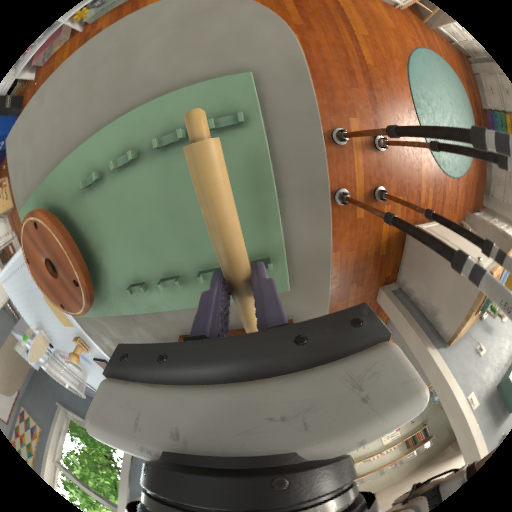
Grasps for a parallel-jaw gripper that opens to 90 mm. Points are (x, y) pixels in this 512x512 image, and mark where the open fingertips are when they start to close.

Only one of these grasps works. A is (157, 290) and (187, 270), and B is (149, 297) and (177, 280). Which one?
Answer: A

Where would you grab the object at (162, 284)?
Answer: [[166, 270], [175, 290]]

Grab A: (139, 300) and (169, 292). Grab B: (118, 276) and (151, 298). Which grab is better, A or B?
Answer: B

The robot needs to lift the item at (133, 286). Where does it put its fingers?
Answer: [[132, 277], [143, 295]]

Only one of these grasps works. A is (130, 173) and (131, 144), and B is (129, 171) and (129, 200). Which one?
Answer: A

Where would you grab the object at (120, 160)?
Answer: [[122, 146], [128, 173]]

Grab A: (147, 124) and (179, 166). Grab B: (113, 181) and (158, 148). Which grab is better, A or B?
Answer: A

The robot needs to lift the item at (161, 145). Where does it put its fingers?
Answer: [[167, 124], [173, 154]]

